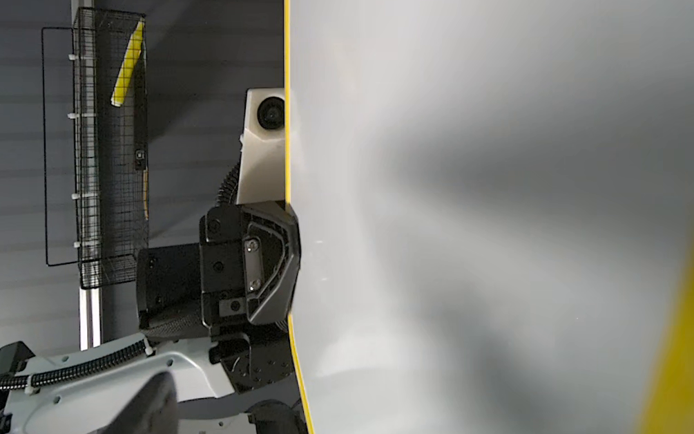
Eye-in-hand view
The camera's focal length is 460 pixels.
1. How much larger is the depth of the spot at (128,110) than that of the spot at (257,167)?
0.436 m
2. In this picture, how far from the camera is the spot at (117,94)?
0.616 m
3. Give me the depth of the spot at (192,60).
0.770 m
4. In three-dimensional space, how far apart are the spot at (247,52) and the spot at (128,110)?
0.220 m
5. In this image, is the spot at (86,81) over 0.3 m away from the camera? Reply YES or NO.
YES
6. From where this photo was taken, how far away is the spot at (173,105)?
0.777 m
7. What's the range from the camera to the spot at (247,52)?
0.797 m
8. How far apart are the spot at (117,94) and the spot at (173,105) in real space, point to point?
0.164 m
